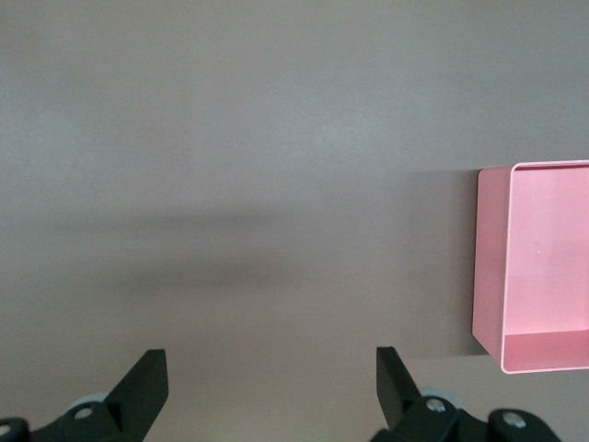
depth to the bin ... 62.3 centimetres.
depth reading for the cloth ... Not in this picture.
